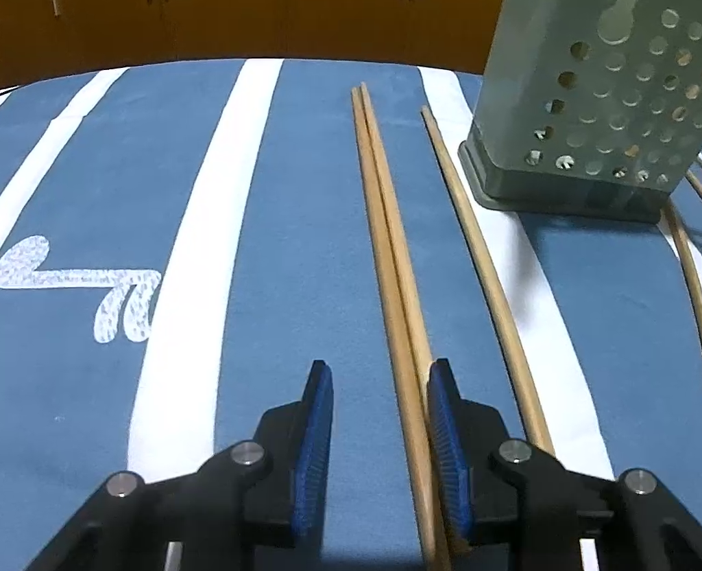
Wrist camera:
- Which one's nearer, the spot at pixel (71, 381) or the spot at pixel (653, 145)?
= spot at pixel (71, 381)
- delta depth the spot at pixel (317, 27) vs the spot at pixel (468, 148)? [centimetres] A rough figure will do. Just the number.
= 94
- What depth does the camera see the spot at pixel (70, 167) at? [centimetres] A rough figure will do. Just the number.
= 20
